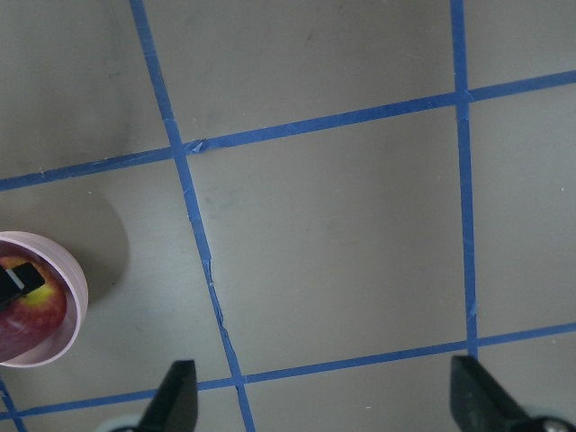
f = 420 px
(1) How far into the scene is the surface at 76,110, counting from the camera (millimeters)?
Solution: 337 mm
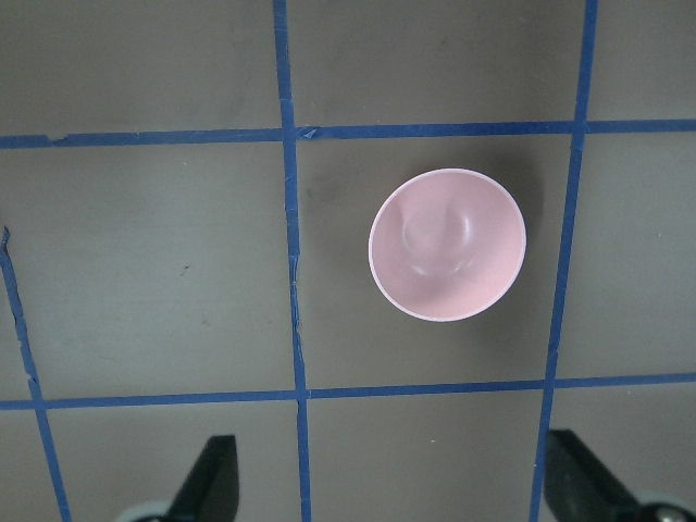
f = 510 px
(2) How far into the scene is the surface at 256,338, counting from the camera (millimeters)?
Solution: 454 mm
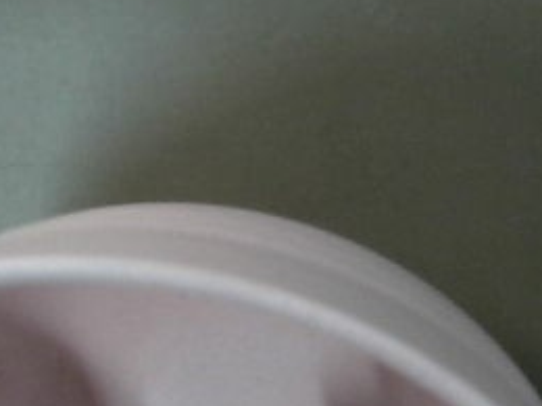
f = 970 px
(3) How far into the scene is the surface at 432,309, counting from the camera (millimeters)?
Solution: 125 mm
